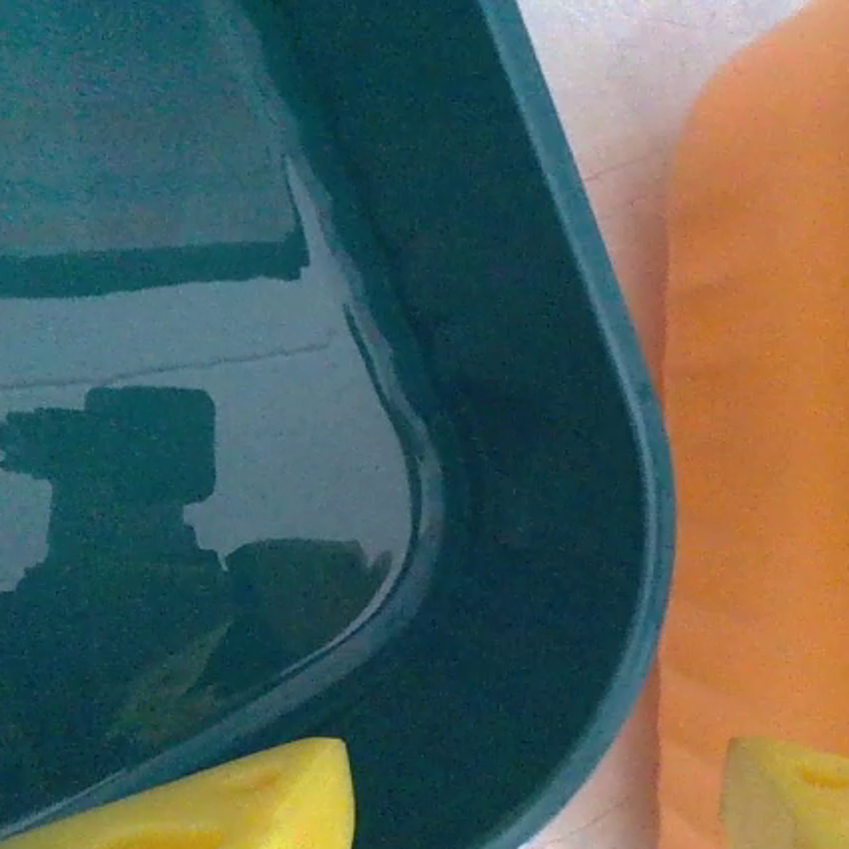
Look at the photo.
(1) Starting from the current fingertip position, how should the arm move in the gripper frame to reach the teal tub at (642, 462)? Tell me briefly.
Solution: The move is 1.5 centimeters right, 2.5 centimeters up and 3.4 centimeters forward.
